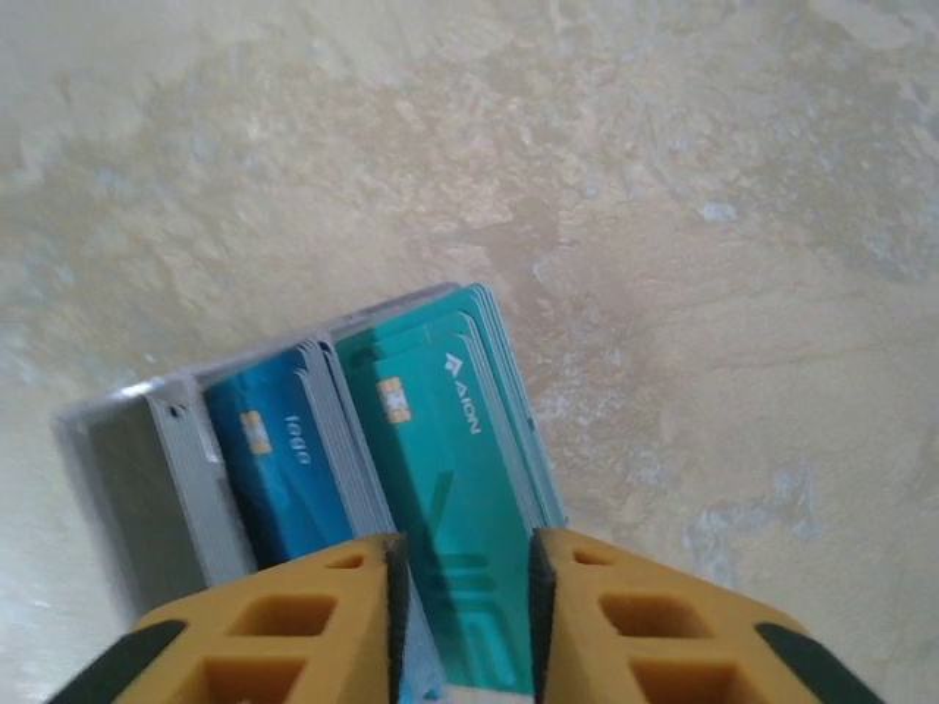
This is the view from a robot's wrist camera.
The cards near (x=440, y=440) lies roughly 4.2 cm from the fingertips.
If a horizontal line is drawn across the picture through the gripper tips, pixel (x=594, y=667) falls below it.
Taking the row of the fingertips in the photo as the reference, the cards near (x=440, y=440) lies above it.
